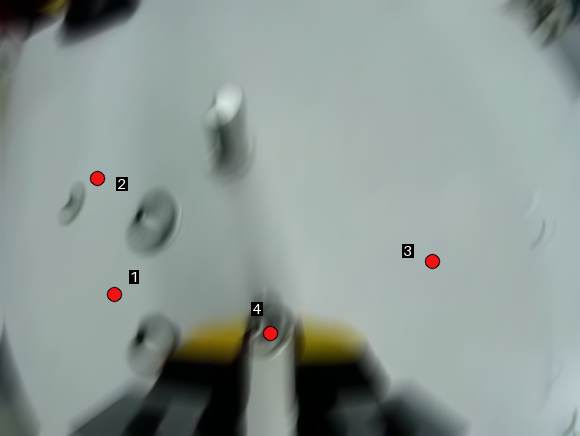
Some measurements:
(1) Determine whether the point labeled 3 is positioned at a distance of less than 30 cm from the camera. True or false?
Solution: true
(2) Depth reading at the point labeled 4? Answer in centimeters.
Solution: The depth is 12.5 cm.
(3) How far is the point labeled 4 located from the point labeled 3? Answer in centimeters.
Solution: Around 14.9 cm, point to point.
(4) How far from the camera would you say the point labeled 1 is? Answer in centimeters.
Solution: Around 16.7 cm.
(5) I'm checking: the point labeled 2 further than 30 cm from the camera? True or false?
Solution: false
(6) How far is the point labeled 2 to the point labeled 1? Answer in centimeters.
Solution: Best guess: 9.3 cm.
